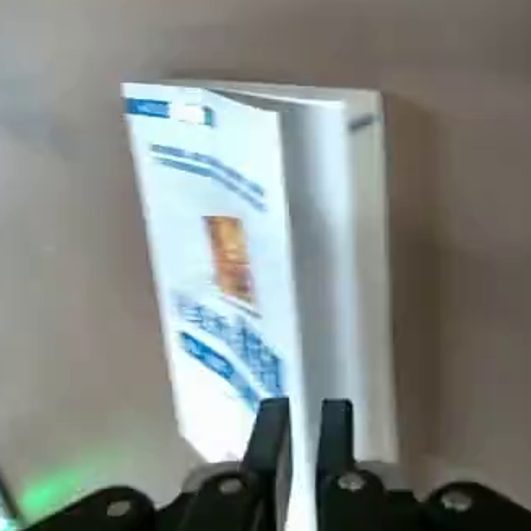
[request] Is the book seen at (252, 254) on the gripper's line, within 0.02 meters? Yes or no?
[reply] no
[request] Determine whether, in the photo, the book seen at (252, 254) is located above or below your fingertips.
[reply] above
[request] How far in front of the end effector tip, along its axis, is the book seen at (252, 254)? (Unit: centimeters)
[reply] 13.2 centimeters
